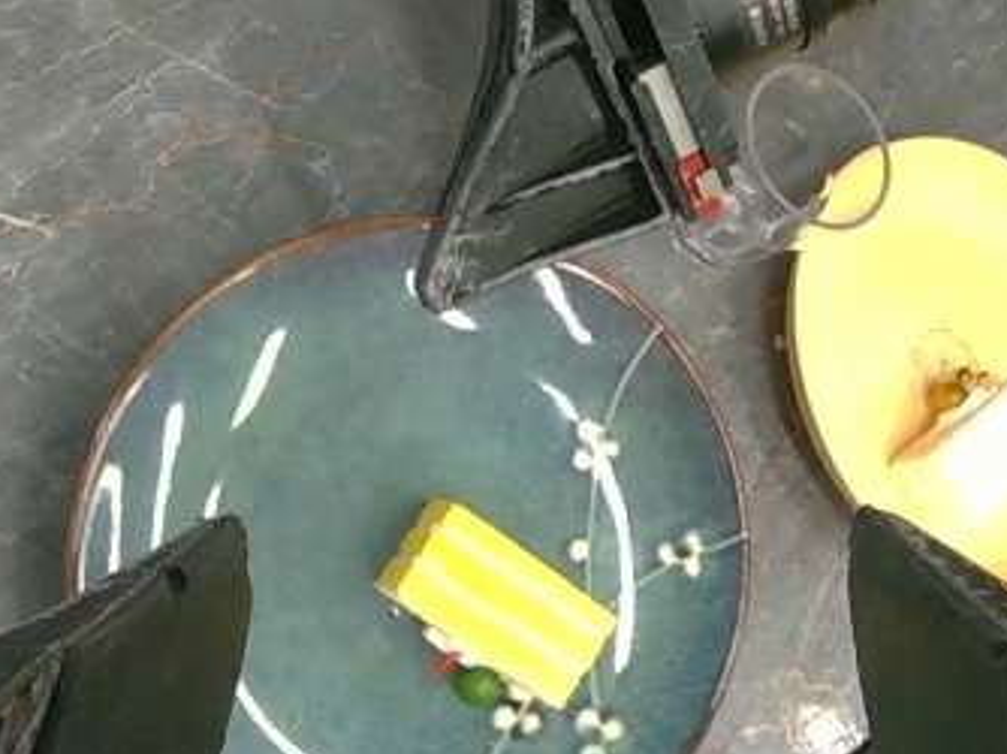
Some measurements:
Is the plate seen at [312, 405] closer to the right or left edge of the photo? left
Suppose a fan blew on the plate seen at [312, 405] from the side that faces the centre of the picture. Which way would it get pushed, left or right? left
